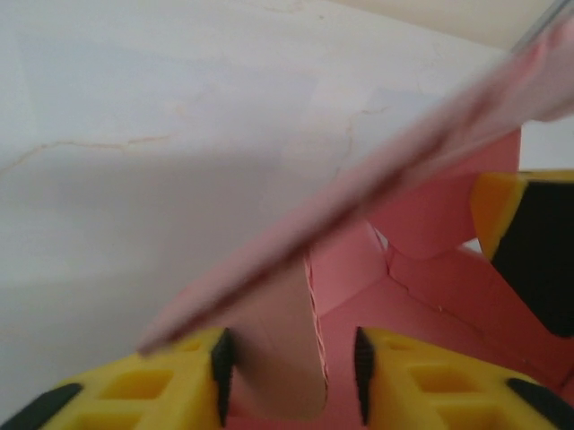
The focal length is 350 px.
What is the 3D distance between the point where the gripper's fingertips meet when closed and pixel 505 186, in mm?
104

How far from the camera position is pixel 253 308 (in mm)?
85

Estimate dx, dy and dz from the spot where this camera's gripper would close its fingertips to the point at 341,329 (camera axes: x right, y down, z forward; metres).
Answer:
(0.027, 0.026, 0.094)

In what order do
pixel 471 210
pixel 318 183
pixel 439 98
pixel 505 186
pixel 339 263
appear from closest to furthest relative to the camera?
pixel 505 186, pixel 471 210, pixel 339 263, pixel 318 183, pixel 439 98

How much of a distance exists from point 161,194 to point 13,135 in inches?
3.27

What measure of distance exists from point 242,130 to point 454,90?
321 mm

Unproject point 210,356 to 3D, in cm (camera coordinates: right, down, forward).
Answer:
(-1.6, 3.0, 7.5)

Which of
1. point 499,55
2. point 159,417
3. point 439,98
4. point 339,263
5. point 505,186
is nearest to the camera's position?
point 159,417

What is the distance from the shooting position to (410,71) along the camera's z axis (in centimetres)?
42.9

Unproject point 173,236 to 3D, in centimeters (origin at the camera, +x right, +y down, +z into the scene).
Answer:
(-6.0, 1.2, 18.7)

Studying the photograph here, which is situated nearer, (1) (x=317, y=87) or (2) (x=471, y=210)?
(2) (x=471, y=210)

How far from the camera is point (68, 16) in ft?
0.854

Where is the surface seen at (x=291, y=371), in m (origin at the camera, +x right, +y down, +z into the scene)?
(0.001, 0.039, 0.086)

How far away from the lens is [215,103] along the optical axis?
0.861 feet

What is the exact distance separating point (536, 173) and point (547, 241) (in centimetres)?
3.4

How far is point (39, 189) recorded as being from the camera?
17.5cm

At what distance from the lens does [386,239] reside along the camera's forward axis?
20.3 cm

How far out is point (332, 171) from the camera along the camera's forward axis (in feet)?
0.870

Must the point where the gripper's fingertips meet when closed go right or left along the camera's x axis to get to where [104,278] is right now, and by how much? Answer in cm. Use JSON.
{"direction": "left", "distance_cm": 8.6}

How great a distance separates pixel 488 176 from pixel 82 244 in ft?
0.614

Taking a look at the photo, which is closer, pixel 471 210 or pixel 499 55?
pixel 471 210

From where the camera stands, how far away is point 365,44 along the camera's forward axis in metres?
0.426

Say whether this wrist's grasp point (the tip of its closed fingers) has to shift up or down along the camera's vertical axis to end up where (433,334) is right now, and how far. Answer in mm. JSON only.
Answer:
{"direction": "down", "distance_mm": 27}

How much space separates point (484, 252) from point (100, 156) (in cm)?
20.2

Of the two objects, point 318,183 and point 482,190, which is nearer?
point 482,190

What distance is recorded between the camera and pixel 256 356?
0.089 metres

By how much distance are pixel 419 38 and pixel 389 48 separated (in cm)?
9.7
